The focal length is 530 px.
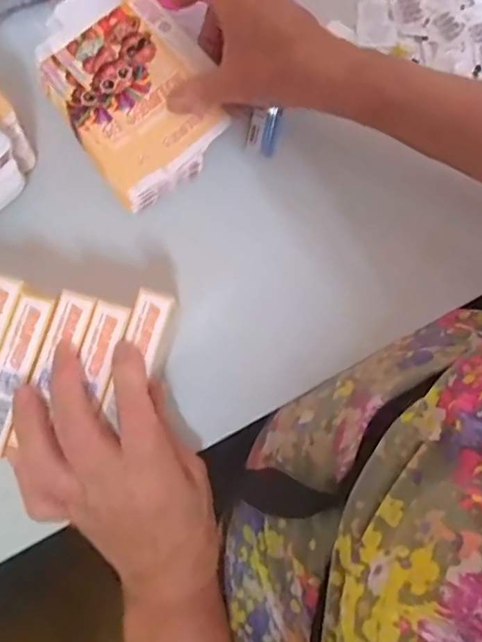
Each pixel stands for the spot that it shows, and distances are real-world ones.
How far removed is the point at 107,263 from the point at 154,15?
185 mm

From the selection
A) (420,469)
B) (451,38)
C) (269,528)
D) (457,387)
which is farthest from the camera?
(451,38)

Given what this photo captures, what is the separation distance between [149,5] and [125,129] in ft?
0.317

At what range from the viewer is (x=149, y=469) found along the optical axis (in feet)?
0.913

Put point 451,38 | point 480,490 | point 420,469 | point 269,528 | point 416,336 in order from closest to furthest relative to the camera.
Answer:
point 480,490 → point 420,469 → point 269,528 → point 416,336 → point 451,38

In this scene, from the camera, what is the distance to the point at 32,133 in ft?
1.298

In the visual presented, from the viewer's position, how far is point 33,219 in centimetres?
37.9

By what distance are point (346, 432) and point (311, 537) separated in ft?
0.199

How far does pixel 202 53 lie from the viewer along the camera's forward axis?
0.375 meters

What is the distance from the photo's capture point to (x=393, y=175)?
400mm

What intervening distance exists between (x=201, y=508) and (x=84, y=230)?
0.208 m

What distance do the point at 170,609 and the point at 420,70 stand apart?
337 mm

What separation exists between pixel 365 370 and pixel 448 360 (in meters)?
0.052

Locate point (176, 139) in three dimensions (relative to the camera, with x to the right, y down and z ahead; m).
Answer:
(-0.046, -0.131, 0.375)

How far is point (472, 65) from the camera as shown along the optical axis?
15.89 inches

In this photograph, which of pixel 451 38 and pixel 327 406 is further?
pixel 451 38

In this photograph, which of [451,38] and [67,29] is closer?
[67,29]

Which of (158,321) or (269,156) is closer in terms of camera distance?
(158,321)

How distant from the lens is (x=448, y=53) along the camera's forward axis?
1.326 feet

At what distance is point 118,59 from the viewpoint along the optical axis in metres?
0.368

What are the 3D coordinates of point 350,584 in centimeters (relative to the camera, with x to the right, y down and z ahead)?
(4.7, 11.5, 23.5)

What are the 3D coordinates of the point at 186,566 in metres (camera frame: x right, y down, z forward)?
(-0.030, 0.135, 0.296)

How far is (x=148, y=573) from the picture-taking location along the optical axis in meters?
0.299
